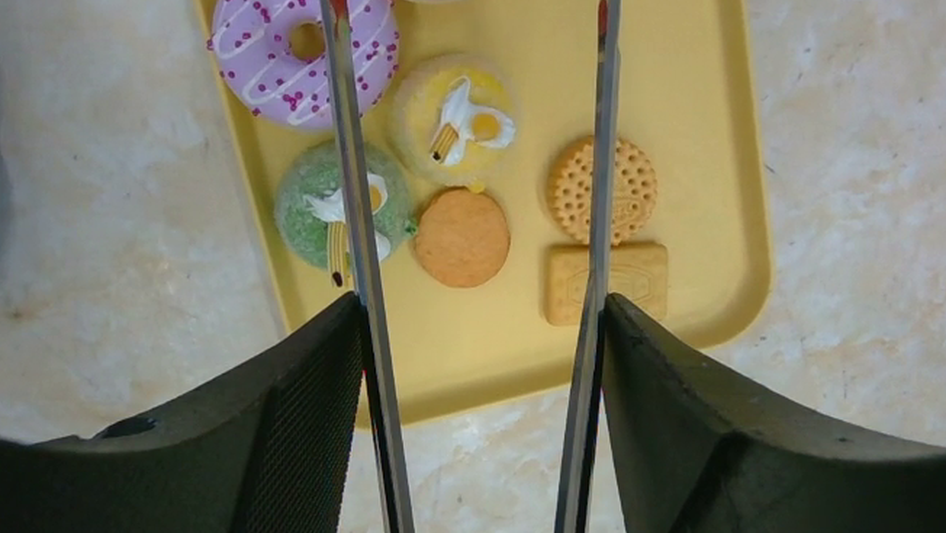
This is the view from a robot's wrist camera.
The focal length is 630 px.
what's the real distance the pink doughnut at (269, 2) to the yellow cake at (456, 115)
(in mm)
Straight line: 78 mm.

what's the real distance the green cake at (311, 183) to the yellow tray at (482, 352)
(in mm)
Straight line: 112 mm.

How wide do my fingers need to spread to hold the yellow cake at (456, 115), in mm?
About 49 mm, judging by the image.

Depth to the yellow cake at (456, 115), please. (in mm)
The depth is 238 mm.

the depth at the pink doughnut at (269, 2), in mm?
Roughly 222 mm from the viewpoint.

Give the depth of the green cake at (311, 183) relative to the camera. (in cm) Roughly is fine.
I'd say 24 cm.

